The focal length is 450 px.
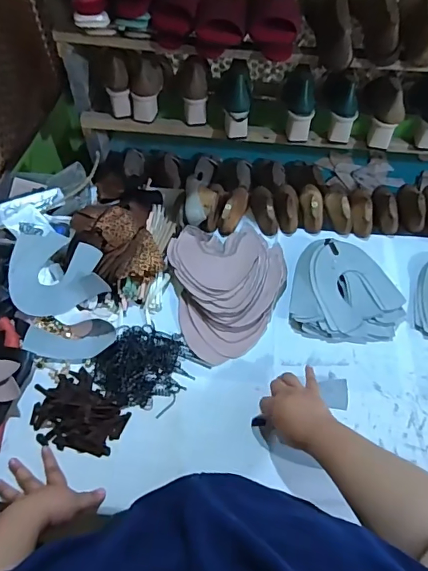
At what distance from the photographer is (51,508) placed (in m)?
0.598

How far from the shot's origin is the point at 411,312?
0.861 m

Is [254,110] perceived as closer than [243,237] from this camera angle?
No

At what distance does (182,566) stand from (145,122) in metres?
0.930

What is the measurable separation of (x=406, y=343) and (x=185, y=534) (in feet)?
2.126

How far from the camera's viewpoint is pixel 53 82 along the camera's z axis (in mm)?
1278

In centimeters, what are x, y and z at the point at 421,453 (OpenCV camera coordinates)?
(33.1, 26.7, 72.2)

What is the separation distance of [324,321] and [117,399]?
1.289ft

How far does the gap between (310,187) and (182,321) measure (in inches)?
17.40

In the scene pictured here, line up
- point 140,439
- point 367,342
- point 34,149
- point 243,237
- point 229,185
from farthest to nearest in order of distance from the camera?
point 34,149 → point 229,185 → point 243,237 → point 367,342 → point 140,439

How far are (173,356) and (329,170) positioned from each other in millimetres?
762

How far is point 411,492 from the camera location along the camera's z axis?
1.477ft

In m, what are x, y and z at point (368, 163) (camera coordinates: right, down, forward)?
(0.450, -0.354, 1.299)

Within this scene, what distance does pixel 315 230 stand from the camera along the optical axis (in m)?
0.972

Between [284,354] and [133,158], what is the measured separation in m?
0.681

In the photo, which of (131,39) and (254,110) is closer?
(131,39)

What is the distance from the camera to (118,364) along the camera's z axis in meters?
0.777

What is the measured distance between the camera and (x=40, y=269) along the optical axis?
0.851 meters

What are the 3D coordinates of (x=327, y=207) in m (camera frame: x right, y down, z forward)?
(0.254, -0.175, 1.001)

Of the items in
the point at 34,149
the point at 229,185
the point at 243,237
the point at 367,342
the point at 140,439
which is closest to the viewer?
the point at 140,439

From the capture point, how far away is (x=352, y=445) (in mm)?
537

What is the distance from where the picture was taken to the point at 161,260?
35.18 inches

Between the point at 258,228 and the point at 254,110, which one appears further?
the point at 254,110
